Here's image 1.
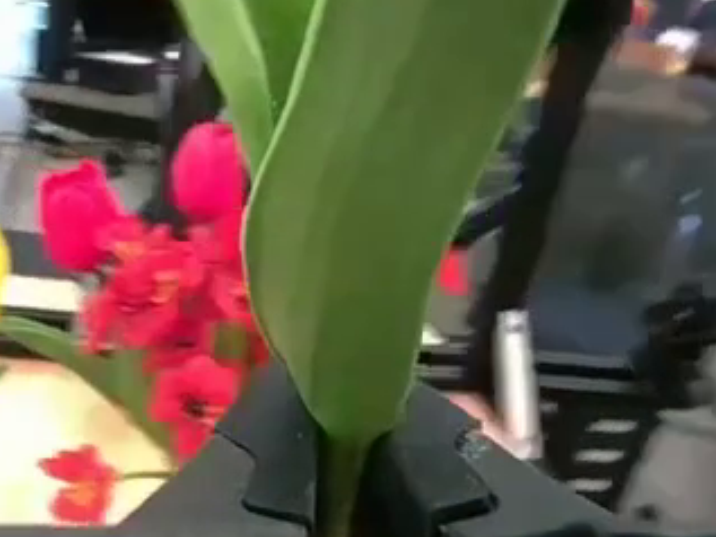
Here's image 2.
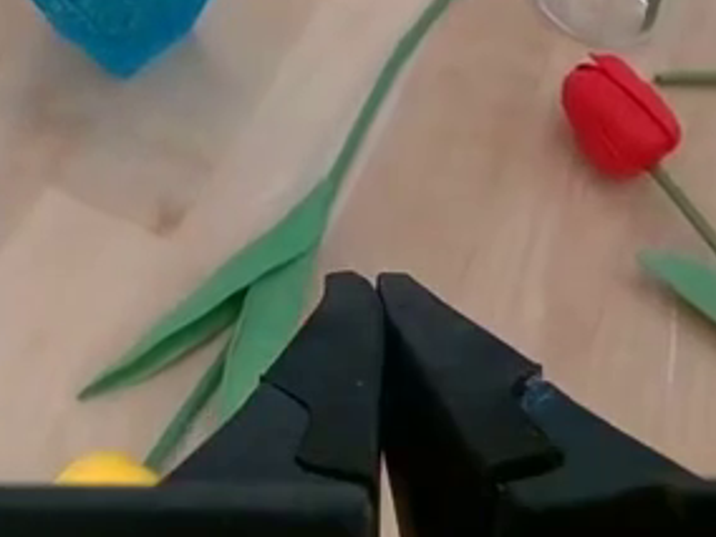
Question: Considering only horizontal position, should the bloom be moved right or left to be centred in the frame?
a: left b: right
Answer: a

